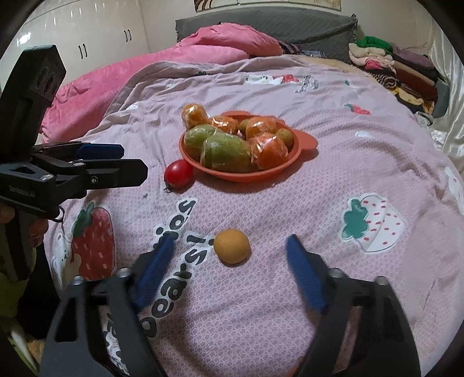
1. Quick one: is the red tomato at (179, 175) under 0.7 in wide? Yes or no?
No
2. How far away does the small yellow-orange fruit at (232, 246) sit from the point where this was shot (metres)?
About 0.123 m
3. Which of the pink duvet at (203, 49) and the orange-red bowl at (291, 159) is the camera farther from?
The pink duvet
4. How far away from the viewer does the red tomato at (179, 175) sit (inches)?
About 6.9 in
